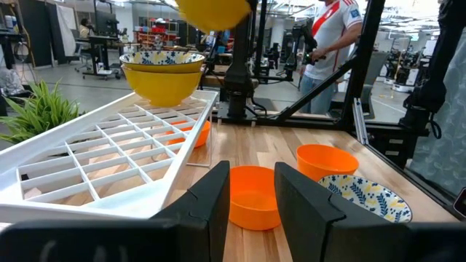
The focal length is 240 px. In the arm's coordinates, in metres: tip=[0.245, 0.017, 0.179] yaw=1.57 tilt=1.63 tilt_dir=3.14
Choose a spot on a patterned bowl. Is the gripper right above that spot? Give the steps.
Patterned bowl: at (369, 195)
Spot straight below the gripper: below the picture
Error right in the picture ≈ 0.212 m
Error up in the picture ≈ 0.225 m
Picture right, in the arm's axes = (cos(yaw), sin(yaw)) = (cos(1.57), sin(1.57)) = (0.001, 1.000)
Picture up, in the arm's axes = (-sin(yaw), cos(yaw)) = (-1.000, 0.001)
Move = error right × picture right + error up × picture up = 0.212 × (0.001, 1.000) + 0.225 × (-1.000, 0.001) = (-0.225, 0.212) m
Target = tip + move = (0.245, 0.017) + (-0.225, 0.212) = (0.020, 0.229) m
Distance to move = √((-0.225)² + 0.212²) = 0.309 m
Lined up (within 0.02 m)? 0.309 ≥ 0.02, so no
